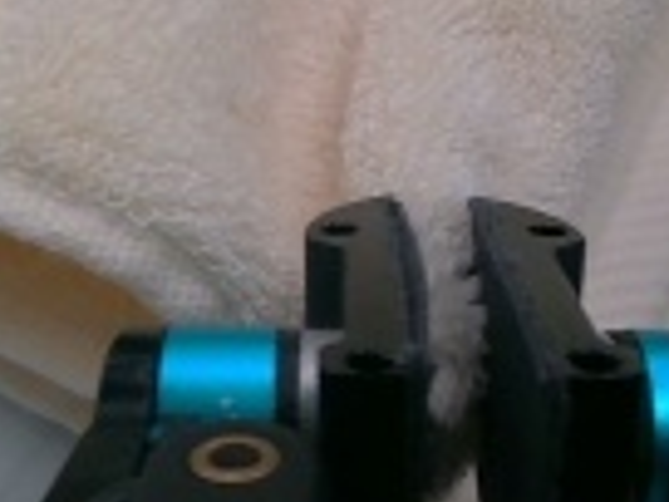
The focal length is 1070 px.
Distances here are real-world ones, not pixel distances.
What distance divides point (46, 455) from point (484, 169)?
6.4cm

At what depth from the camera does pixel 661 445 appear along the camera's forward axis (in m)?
0.08

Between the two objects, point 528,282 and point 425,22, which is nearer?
point 528,282

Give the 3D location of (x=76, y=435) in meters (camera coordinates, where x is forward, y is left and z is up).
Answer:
(0.123, 0.030, -0.021)

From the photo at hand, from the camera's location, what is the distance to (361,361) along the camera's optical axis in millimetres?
82

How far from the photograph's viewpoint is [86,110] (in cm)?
11.2

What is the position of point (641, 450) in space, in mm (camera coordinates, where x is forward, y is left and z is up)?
(80, -23, -15)

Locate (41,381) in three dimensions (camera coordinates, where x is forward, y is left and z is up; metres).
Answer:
(0.120, 0.033, -0.015)

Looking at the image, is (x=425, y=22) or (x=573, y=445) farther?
(x=425, y=22)

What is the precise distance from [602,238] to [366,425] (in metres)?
0.08

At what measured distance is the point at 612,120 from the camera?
0.528ft

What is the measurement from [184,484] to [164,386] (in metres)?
0.02

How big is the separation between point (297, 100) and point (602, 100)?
0.157 ft

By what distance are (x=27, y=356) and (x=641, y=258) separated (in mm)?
85

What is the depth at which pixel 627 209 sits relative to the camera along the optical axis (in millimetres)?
159

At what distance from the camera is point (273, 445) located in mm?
71

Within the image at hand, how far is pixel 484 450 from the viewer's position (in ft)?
0.33

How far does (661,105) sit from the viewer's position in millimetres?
172

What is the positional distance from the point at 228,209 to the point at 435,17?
0.06 meters

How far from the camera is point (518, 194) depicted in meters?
0.14
